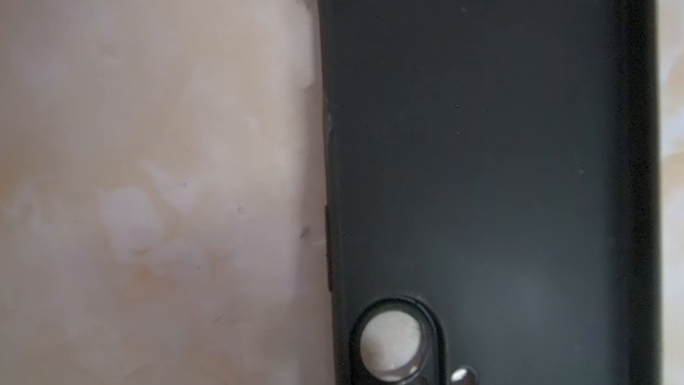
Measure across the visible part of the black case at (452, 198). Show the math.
Physical size ≈ 8.0 cm
Endpoints: (326, 201), (658, 194)
Size in the image = √((658 - 326)² + (201 - 194)²) = 332 px
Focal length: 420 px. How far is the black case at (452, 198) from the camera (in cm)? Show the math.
Distance from the camera = focal length · physical size / size in the image = 420 · 8.0 / 332 = 10.1 cm
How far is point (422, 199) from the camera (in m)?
0.101
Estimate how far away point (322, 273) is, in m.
0.102
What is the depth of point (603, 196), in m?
0.101
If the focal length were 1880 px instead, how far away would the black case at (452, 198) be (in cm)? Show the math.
Distance from the camera = focal length · physical size / size in the image = 1880 · 8.0 / 332 = 45.3 cm
